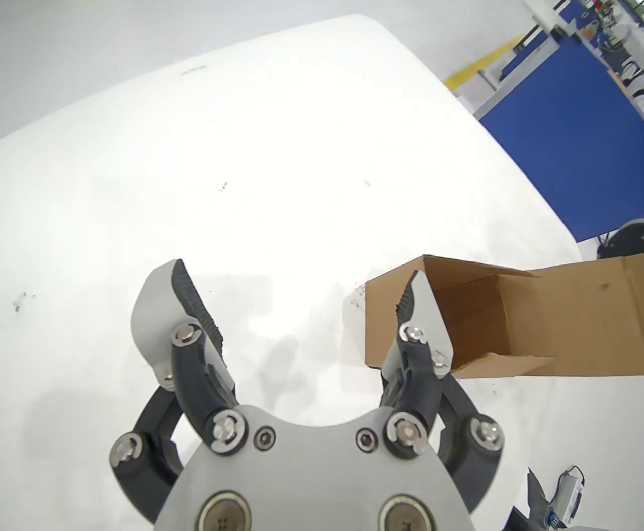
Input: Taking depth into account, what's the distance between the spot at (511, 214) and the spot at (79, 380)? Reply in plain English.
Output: I'd say 0.531 meters.
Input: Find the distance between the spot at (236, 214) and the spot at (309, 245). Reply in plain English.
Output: About 0.074 meters apart.
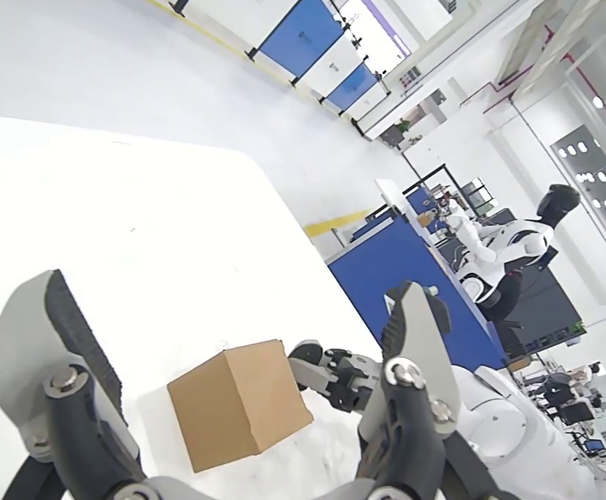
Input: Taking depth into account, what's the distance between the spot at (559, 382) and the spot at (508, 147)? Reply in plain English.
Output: I'd say 4.286 meters.
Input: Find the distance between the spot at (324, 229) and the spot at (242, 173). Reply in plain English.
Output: About 2.375 meters apart.
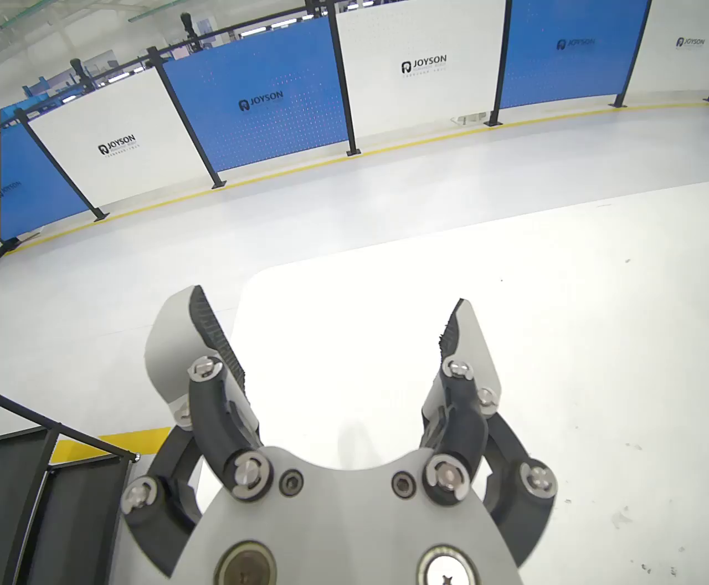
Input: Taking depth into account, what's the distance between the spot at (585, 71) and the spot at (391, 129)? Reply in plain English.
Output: I'd say 1.924 meters.
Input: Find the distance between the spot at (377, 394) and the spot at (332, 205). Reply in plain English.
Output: About 1.905 meters apart.
